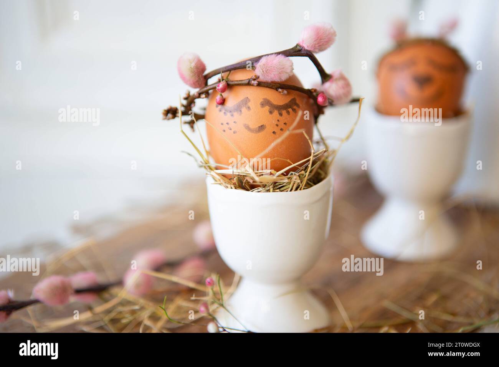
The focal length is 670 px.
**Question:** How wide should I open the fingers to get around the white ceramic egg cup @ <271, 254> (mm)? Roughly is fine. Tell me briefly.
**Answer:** About 59 mm.

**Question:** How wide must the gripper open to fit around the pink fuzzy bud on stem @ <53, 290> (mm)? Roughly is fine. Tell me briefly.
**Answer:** I'd estimate 13 mm.

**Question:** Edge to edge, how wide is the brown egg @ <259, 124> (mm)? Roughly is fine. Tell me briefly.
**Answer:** Something like 43 mm.

